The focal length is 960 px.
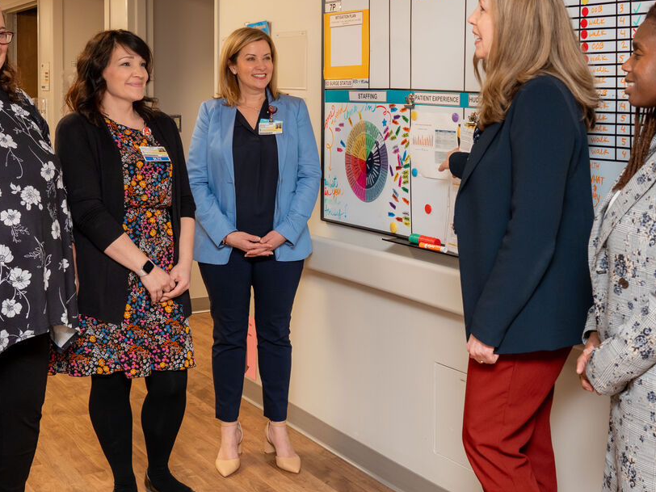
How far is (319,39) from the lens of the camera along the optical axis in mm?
3990

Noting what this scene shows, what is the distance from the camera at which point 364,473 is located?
12.4ft

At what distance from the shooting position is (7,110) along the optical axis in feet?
8.92

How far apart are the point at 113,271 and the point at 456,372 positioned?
1176mm

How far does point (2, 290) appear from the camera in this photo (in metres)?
2.61

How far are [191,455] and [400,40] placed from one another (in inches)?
74.3

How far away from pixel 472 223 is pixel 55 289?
123cm

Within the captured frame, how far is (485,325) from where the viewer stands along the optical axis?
224 cm

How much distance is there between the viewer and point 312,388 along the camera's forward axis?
166 inches

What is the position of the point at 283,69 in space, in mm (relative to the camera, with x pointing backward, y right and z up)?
(-4288, -194, 768)

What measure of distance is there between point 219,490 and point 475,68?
6.42 feet

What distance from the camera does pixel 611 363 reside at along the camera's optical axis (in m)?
1.90

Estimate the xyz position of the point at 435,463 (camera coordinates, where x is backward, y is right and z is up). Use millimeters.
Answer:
(-3360, 381, -774)

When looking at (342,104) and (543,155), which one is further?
(342,104)

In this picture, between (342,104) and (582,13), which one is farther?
(342,104)

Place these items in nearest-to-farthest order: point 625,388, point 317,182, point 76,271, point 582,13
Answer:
point 625,388 < point 582,13 < point 76,271 < point 317,182

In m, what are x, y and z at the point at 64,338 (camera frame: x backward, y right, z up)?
(-2.95, -0.80, -0.29)

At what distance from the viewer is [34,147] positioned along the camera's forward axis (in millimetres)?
2726

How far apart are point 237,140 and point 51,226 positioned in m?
1.05

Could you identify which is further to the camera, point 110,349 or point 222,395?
point 222,395

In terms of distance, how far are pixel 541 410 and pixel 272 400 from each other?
1.60 metres

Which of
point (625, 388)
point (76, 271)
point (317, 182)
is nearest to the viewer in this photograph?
point (625, 388)

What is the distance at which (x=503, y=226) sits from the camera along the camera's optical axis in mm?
2248
